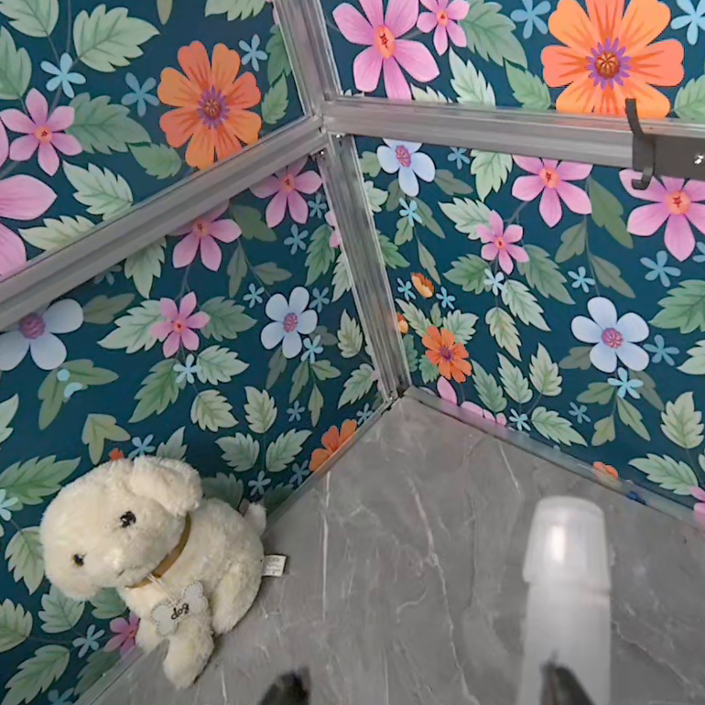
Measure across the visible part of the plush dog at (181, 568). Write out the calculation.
True size ≈ 22.6 cm
Opposite edges: (69, 483), (243, 615)
Size in the image = √((243 − 69)² + (615 − 483)²) = 218 px
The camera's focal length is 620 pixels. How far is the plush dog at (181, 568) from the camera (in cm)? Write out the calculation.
Distance = focal length × true size / size in the image = 620 × 22.6 / 218 = 64.3 cm
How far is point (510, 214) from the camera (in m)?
0.644
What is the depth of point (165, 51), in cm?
58.8
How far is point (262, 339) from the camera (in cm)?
77.3
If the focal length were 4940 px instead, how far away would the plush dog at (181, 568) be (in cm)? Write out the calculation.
Distance = focal length × true size / size in the image = 4940 × 22.6 / 218 = 512.1 cm
